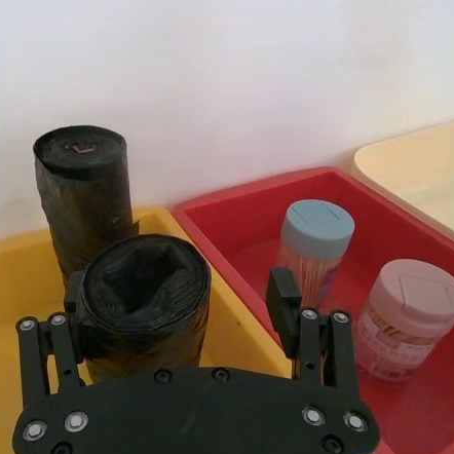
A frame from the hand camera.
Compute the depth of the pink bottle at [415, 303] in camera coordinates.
~24.3 centimetres
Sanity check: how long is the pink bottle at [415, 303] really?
~8.5 centimetres
